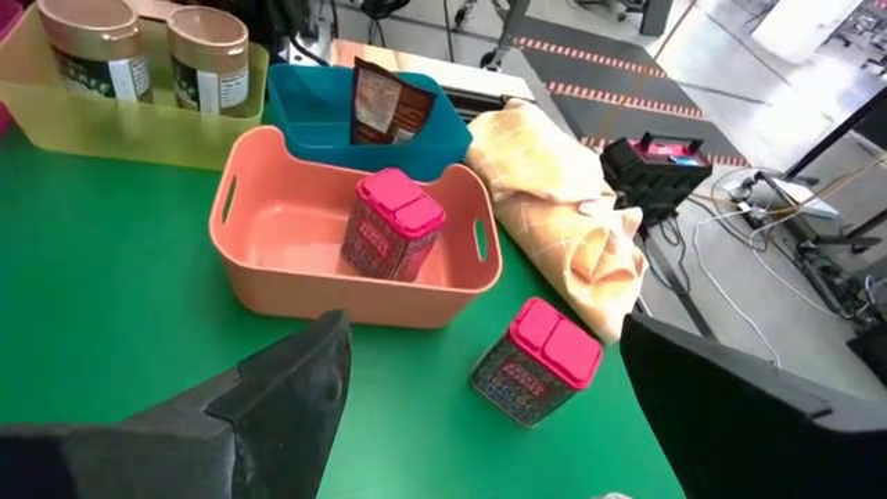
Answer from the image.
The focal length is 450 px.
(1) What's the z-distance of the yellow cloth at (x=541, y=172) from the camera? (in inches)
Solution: In this image, the depth of the yellow cloth at (x=541, y=172) is roughly 18.9 inches.
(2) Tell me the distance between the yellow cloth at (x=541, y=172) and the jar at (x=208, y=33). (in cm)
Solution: The distance of the yellow cloth at (x=541, y=172) from the jar at (x=208, y=33) is about 33.2 centimeters.
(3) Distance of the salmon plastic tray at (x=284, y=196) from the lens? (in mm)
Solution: The salmon plastic tray at (x=284, y=196) lies at roughly 401 millimeters from the camera.
